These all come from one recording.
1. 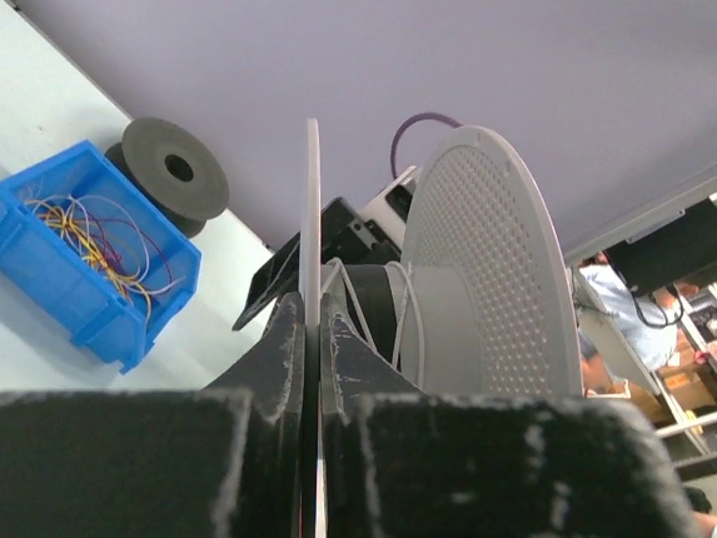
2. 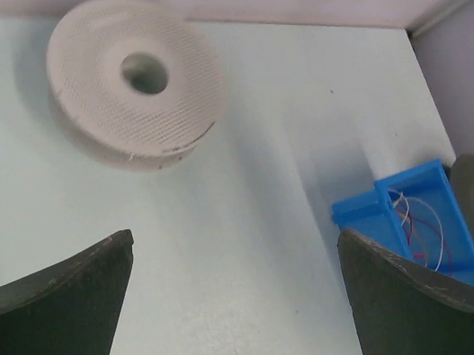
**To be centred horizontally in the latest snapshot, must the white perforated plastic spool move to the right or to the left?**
Right

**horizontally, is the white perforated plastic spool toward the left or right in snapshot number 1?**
Right

